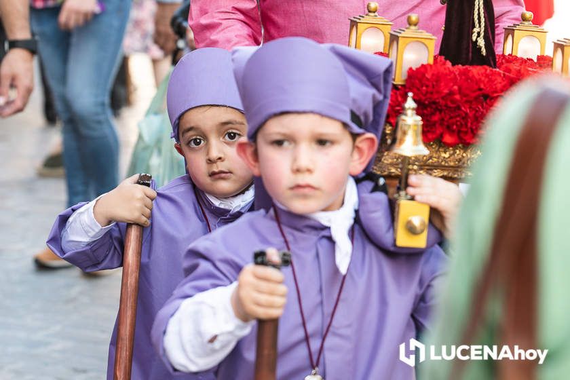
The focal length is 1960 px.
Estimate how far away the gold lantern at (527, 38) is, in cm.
610.2
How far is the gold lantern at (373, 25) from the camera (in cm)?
559.0
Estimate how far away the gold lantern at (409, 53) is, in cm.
519.1
